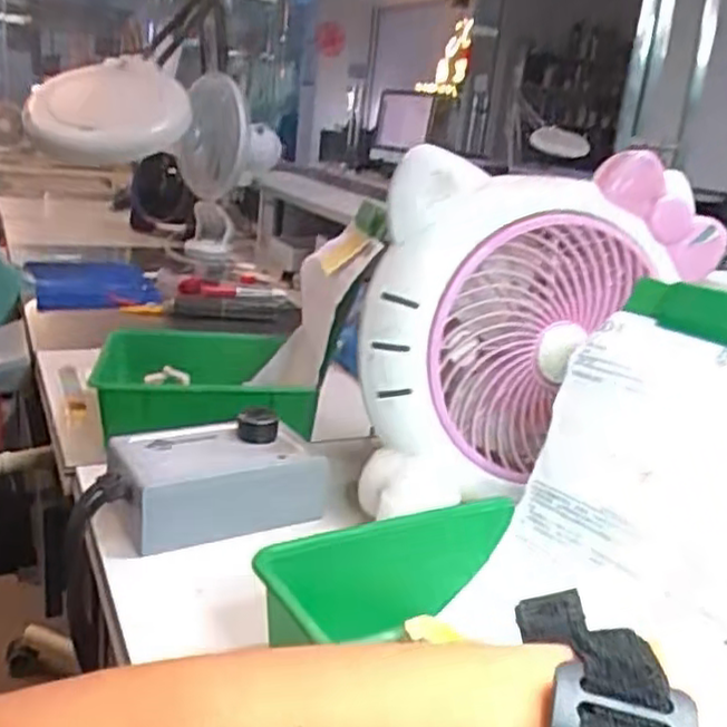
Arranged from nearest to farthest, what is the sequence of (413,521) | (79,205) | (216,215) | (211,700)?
(211,700) < (413,521) < (216,215) < (79,205)

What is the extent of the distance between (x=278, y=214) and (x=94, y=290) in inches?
21.29

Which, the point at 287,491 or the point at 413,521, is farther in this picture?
the point at 287,491

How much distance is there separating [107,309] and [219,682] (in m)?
0.856

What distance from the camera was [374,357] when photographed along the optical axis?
0.507 meters

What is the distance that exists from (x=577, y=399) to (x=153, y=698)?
0.965ft

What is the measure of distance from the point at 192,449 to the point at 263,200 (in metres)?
1.069

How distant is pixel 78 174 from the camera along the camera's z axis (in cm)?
222.2

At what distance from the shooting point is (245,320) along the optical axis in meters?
0.996

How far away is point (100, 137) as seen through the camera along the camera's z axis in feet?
3.321

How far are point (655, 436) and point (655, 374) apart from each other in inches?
1.37

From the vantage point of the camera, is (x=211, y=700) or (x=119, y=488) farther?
(x=119, y=488)

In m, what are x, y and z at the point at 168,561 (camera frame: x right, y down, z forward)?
(-0.121, 0.123, 0.480)

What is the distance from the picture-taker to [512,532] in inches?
17.93

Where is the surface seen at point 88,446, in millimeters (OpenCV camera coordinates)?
(-219, 66, 613)

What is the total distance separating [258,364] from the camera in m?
0.724

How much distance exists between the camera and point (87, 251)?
1.441 metres

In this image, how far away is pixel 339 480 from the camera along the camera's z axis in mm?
596

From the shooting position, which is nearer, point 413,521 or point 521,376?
point 413,521

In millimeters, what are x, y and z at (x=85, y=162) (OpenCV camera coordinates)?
(-779, -564, 2155)

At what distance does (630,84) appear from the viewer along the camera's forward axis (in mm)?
602

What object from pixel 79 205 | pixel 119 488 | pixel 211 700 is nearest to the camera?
pixel 211 700

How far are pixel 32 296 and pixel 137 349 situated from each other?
412mm
